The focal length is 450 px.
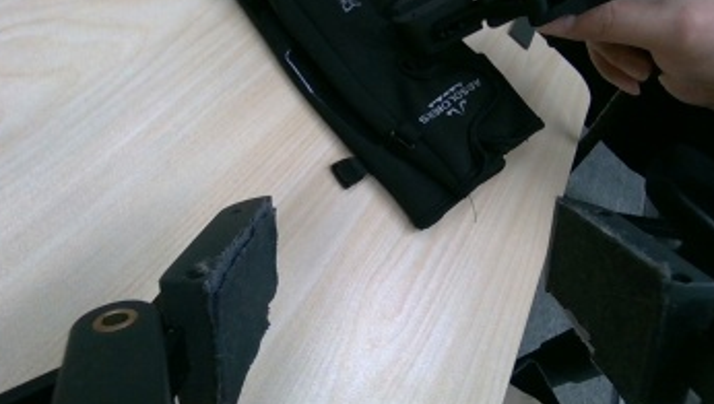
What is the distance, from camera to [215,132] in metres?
0.197

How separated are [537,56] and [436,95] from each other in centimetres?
15.3

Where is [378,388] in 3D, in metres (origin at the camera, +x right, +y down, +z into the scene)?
(0.009, 0.076, 0.181)

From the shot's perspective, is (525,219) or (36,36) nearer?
(36,36)

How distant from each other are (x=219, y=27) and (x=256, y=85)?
0.035 metres

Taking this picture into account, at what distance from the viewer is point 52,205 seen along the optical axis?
15.7 centimetres

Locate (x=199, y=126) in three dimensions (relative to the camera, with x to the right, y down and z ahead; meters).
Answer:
(-0.067, -0.032, 0.194)

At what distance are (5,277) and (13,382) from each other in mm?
32

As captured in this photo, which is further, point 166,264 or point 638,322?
point 166,264

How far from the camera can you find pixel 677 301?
0.064 metres

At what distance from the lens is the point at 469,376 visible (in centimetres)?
20.3

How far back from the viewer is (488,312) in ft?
0.732

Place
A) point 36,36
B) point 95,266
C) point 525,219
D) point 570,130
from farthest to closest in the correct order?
point 570,130 → point 525,219 → point 36,36 → point 95,266

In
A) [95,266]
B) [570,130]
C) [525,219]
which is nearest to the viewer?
[95,266]

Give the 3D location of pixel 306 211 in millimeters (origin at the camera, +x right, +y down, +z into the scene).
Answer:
(-22, 4, 201)

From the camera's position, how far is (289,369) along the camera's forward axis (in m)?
0.169

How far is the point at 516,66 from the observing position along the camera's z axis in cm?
33.5

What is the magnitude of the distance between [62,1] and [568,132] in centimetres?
31.6

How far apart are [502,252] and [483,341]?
5.3cm

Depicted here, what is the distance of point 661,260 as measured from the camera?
2.67 inches

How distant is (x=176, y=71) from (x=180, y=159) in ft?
0.146

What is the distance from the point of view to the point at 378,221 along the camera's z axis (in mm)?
216
